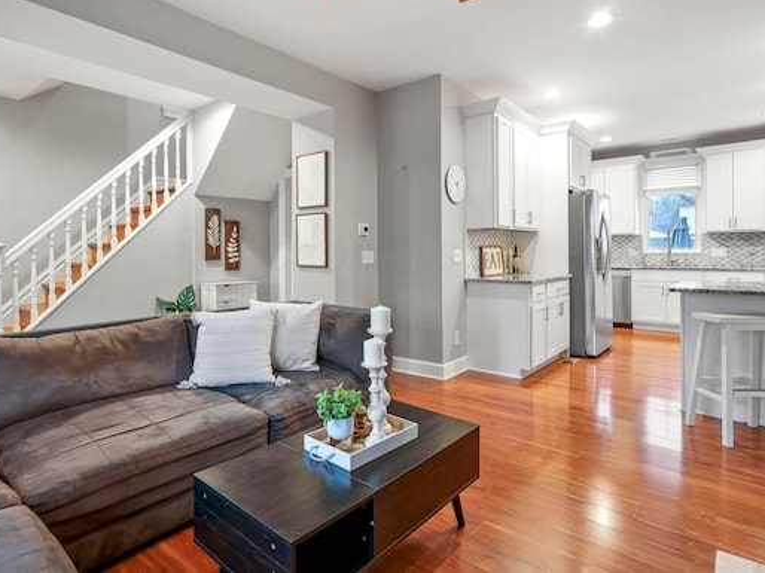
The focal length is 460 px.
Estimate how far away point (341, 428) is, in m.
1.632
